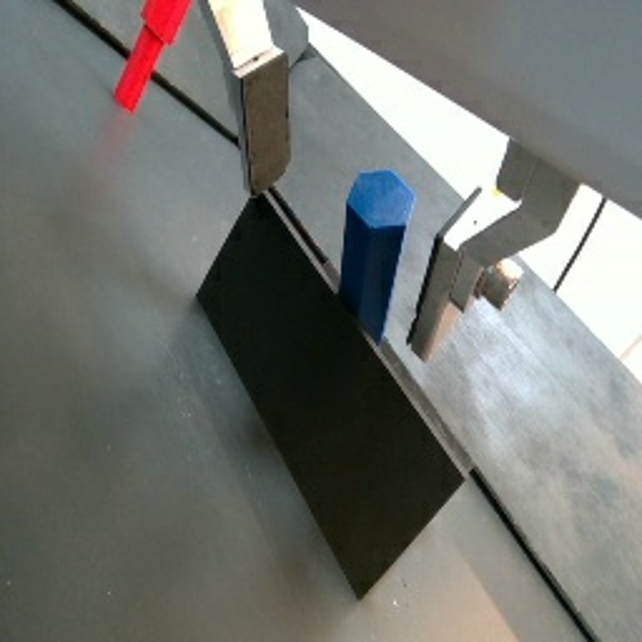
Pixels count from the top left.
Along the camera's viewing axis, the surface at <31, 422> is 89 mm out.
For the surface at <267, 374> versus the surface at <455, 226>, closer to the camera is the surface at <455, 226>.
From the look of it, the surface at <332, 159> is 495 mm from the camera.
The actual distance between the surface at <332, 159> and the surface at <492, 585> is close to 391 mm.
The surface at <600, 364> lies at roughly 382 mm from the camera.
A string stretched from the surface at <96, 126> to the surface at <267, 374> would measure 156 mm.
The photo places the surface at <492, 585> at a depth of 220 mm.
